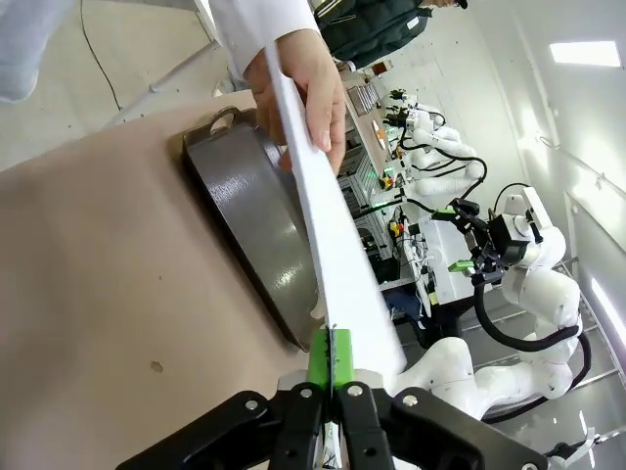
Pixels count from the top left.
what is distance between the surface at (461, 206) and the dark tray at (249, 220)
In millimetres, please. I get 352 millimetres.
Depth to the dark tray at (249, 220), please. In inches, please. Depth: 22.1 inches.
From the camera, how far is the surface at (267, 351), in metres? It's 0.510 metres away.
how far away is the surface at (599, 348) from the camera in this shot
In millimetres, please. Around 3030 millimetres.
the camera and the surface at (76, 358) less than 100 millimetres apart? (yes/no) no
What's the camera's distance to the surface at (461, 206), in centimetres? The camera is 55.8 centimetres from the surface at (461, 206).
